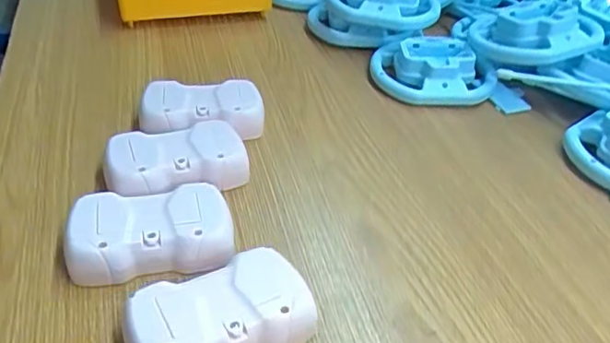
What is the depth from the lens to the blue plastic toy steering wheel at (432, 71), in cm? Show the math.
Opposite edges: (369, 69), (495, 73)
Physical size across the line of sight ≈ 11.1 cm
Apparent size = √((495 - 369)² + (73 - 69)²) = 126 px
Focal length ≈ 580 px
Distance from the camera = focal length × physical size / apparent size = 580 × 11.1 / 126 = 51.1 cm
